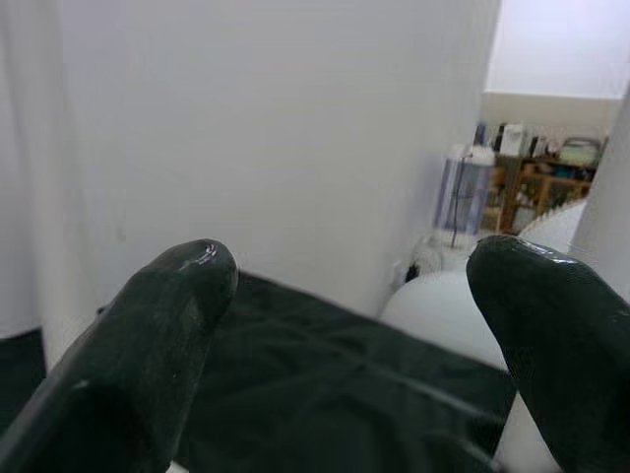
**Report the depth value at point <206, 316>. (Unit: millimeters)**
78 millimeters.

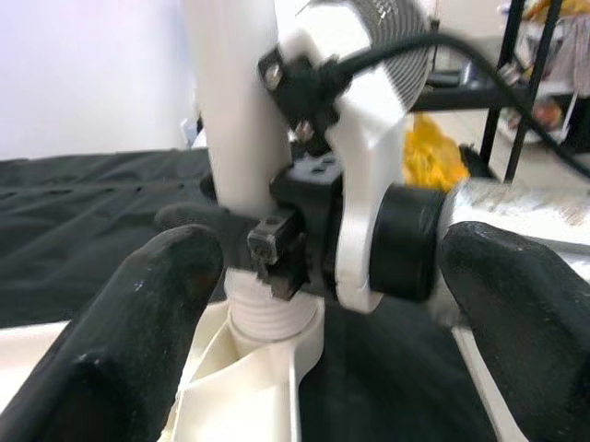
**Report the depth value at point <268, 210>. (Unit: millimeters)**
157 millimeters.

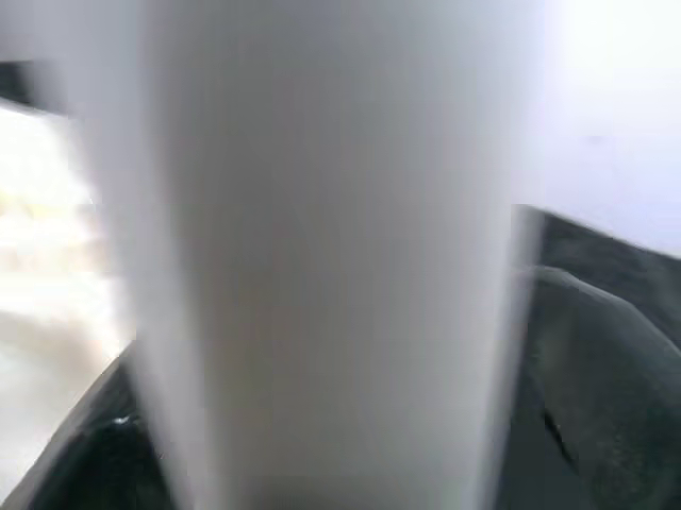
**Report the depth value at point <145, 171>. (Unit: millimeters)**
67 millimeters.

